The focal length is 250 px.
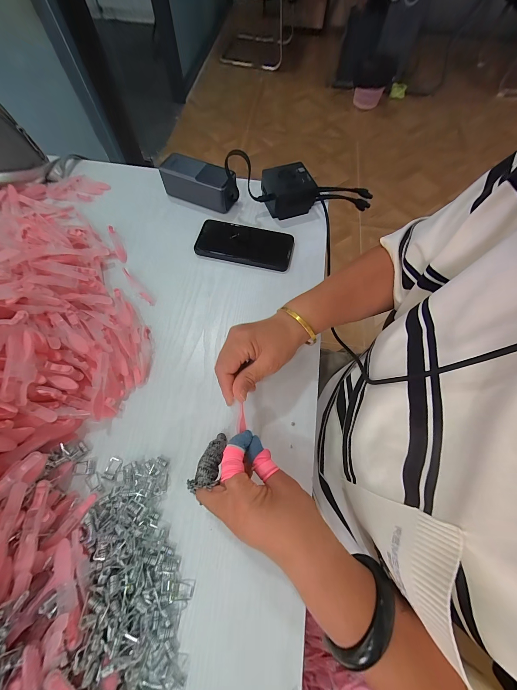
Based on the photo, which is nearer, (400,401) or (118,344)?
(400,401)

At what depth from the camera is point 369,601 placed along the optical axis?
0.645 feet

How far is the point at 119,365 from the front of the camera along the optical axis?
324 millimetres

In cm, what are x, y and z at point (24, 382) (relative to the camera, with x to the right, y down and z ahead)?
(-24.9, 4.0, 26.8)

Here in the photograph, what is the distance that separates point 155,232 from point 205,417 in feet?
1.129

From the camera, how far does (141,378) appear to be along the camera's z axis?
0.335 metres

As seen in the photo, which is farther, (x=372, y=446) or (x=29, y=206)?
(x=29, y=206)

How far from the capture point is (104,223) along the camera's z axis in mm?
438

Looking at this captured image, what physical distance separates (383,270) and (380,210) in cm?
167.7

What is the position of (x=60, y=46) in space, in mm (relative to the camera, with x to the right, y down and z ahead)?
(-697, -1052, 885)

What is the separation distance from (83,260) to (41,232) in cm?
6.5

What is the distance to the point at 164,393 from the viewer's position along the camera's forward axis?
332 millimetres

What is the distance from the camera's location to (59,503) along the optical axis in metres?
0.270

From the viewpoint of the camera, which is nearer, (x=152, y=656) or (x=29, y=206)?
(x=152, y=656)

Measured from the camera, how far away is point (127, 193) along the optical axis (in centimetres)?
47.7

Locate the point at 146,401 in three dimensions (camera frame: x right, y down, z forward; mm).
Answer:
(-146, 73, 327)

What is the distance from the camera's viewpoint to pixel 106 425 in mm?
314

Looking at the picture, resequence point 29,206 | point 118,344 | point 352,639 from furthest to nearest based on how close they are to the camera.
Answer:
point 29,206, point 118,344, point 352,639

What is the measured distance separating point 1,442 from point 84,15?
1769 mm

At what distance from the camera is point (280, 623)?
24.7cm

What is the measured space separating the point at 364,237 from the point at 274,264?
57.44 inches

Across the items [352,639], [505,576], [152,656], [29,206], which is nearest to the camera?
[505,576]

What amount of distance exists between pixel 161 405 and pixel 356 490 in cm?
24.8
